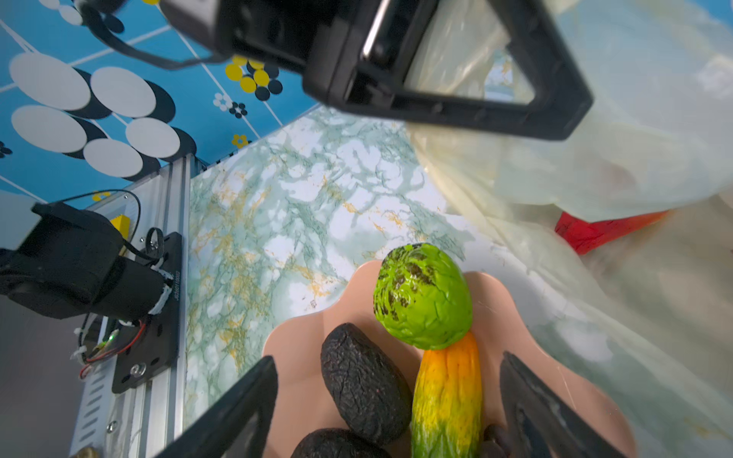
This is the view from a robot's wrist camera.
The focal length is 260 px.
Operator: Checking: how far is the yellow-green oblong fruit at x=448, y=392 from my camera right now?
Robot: 0.172 m
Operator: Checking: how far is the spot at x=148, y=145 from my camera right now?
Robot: 0.498 m
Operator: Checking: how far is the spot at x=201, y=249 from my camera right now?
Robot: 0.384 m
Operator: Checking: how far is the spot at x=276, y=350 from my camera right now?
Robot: 0.208 m
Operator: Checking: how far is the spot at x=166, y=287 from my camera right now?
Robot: 0.335 m
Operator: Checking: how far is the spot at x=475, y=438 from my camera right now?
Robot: 0.164 m
